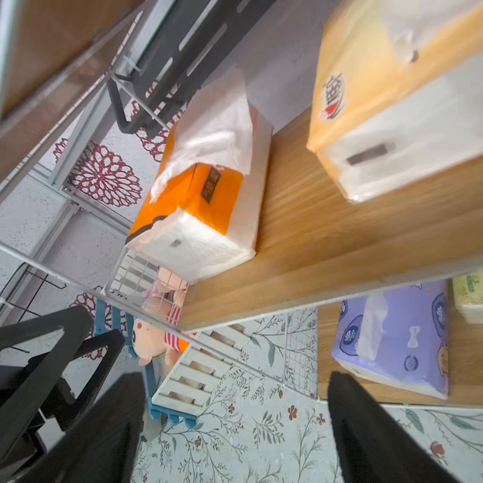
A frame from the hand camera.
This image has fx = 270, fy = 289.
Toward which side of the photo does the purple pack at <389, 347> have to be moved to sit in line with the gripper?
left
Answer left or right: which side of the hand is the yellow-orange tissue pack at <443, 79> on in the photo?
right
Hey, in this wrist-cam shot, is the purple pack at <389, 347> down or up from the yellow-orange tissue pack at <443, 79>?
down
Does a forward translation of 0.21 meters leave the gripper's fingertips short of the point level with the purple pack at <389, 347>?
nope
